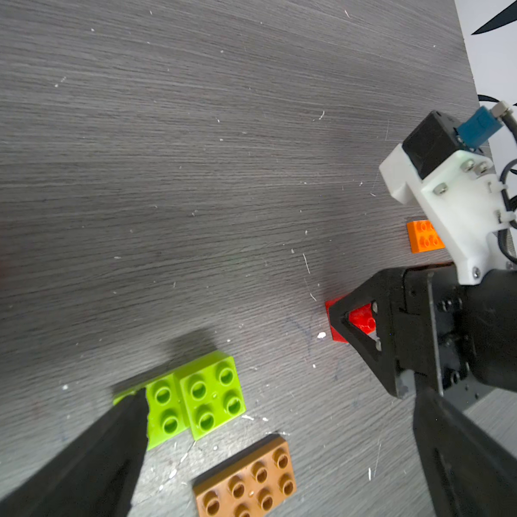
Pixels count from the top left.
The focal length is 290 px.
Input: What's the approach-axis offset to the lime green brick @ (209, 398) from the fingertips?
Output: In the pointing direction, the distance still to close between the jaws and the lime green brick @ (209, 398) is 4.5 centimeters.
Input: What about the brown brick @ (249, 479), within 5.2 centimeters of the jaw tips?
Output: No.
Input: aim check on the lime green brick @ (209, 398), tolerance 2.8 centimeters
Output: No.
